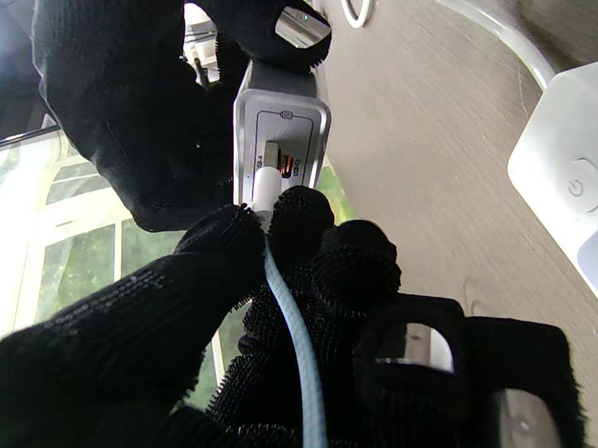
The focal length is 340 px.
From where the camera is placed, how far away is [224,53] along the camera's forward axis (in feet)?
0.52

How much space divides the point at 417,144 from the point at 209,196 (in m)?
0.19

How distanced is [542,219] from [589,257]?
0.068ft

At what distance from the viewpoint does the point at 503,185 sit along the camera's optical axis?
0.575ft

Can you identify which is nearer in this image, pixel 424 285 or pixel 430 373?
pixel 430 373

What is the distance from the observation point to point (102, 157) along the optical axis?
13.4 centimetres

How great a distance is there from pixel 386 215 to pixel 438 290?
126 mm

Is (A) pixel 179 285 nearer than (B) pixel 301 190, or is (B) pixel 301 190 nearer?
(A) pixel 179 285

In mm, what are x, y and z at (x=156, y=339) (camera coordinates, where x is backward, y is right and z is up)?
(-62, -25, -21)

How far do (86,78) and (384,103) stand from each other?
253 mm

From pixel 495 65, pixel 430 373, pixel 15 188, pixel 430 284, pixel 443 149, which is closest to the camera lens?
pixel 430 373

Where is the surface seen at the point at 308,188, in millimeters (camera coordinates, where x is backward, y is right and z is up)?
(-108, 3, 11)

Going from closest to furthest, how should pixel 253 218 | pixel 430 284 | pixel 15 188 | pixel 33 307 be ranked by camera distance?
pixel 253 218
pixel 430 284
pixel 33 307
pixel 15 188

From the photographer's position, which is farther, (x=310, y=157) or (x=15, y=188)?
(x=15, y=188)

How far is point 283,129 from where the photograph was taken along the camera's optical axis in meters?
0.12

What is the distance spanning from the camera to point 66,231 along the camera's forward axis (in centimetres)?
80.5

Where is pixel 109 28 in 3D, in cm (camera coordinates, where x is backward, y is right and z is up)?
(-11.6, -6.0, 6.2)

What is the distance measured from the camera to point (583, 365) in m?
0.15

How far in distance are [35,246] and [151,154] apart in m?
0.84

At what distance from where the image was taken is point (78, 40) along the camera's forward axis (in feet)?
0.39

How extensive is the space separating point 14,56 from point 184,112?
3.93m

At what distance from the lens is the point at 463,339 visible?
2.45 inches

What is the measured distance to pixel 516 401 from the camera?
0.172 ft
